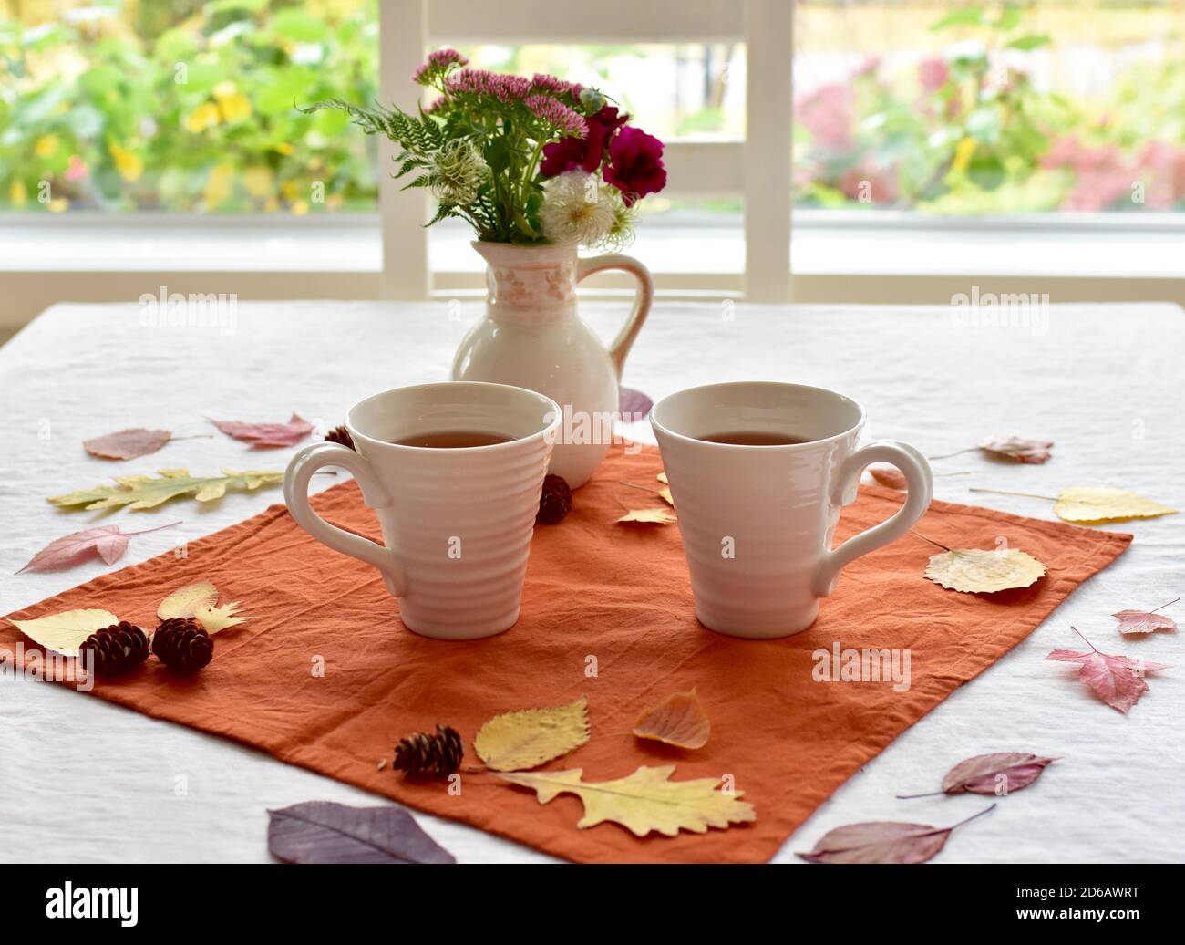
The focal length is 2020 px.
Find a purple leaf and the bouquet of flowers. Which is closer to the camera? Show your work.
Purple leaf: pixel (351, 836), depth ≈ 77.8 cm
Bouquet of flowers: pixel (521, 155), depth ≈ 103.4 cm
Comparison: 77.8 < 103.4
Answer: purple leaf
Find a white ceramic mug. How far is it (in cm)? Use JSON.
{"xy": [771, 499], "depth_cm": 90.4}
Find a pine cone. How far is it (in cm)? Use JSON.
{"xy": [115, 648], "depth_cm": 89.3}
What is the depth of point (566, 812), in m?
0.791
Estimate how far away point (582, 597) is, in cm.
96.6
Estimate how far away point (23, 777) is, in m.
0.816
